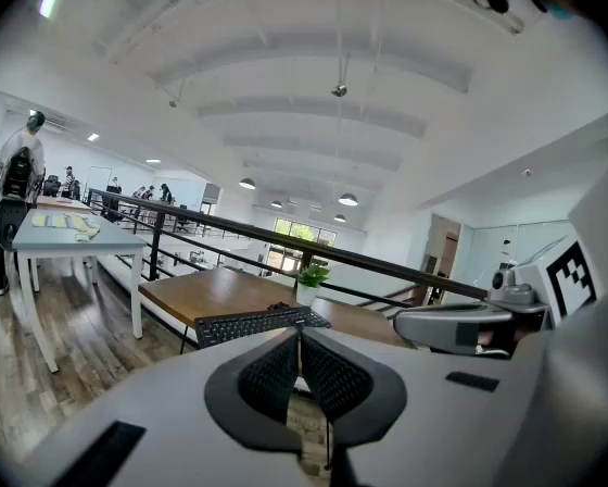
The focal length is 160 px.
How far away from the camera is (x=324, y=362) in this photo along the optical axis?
79 mm

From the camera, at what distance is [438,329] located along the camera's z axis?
10.0 cm

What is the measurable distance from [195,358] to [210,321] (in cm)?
39.9

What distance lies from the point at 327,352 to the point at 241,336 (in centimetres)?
37.8

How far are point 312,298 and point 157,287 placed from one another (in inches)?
24.70

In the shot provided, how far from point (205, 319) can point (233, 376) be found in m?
0.427

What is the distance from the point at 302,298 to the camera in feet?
2.360

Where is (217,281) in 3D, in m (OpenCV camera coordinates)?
(-0.410, 0.177, 0.712)

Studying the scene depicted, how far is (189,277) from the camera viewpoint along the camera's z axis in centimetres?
63.9

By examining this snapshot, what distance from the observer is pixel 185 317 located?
37.7cm

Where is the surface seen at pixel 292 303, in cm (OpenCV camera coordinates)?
(-5.1, 27.3, 71.1)

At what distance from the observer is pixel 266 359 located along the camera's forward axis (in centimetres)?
7.0

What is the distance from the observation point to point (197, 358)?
62mm

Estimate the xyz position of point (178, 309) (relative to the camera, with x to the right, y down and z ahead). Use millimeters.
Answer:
(-377, 197, 398)

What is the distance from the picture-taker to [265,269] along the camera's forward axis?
1.066m

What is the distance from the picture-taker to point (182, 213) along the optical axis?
1.156 m
